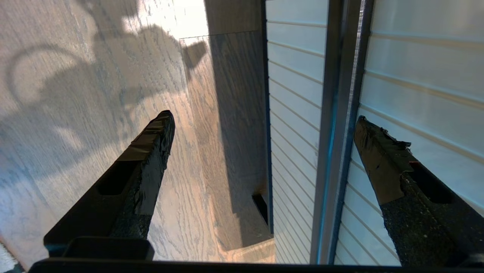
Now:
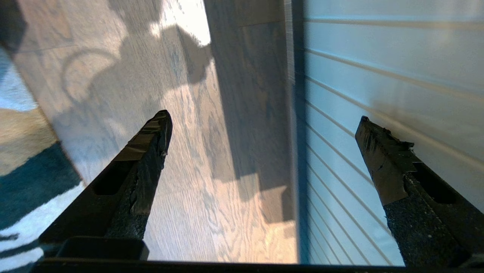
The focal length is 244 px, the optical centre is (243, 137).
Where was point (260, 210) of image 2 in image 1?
[216, 238]
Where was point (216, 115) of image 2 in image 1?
hidden
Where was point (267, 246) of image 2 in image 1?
out of view
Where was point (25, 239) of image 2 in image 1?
out of view
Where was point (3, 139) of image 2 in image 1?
out of view
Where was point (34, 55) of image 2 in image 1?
out of view
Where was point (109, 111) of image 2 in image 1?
[18, 138]
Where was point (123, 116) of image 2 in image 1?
[38, 143]
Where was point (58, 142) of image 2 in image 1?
out of view
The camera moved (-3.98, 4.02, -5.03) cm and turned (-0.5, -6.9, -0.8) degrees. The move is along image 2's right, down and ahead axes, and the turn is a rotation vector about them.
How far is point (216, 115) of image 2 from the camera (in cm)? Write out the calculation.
Match in image 1: hidden, so can't triangulate
Estimated depth ≈ 47.0 cm
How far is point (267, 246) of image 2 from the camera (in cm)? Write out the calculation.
Match in image 1: out of view, so can't triangulate
Estimated depth ≈ 66.8 cm
